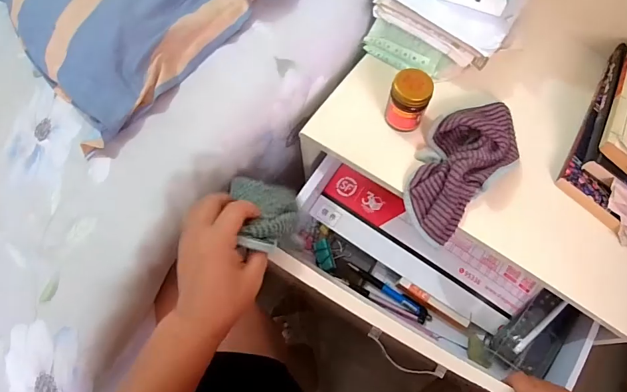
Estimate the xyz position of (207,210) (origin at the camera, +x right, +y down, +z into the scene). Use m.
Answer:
(-0.094, 0.011, 0.350)

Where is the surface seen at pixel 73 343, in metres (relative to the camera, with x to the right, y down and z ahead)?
(-0.267, 0.147, 0.365)

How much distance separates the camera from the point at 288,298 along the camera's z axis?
2.812 feet

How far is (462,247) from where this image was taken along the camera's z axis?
19.45 inches

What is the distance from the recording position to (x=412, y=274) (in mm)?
498

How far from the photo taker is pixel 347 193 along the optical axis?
535 mm

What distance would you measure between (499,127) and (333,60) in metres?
0.217

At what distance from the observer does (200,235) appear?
1.118 feet

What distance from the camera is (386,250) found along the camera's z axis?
1.671 ft

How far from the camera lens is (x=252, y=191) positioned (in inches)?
16.64

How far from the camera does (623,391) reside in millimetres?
725

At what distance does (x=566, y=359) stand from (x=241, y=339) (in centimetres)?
41.8

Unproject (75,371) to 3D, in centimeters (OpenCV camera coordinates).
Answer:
(-26.7, 17.6, 35.6)

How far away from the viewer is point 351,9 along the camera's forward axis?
0.505 metres
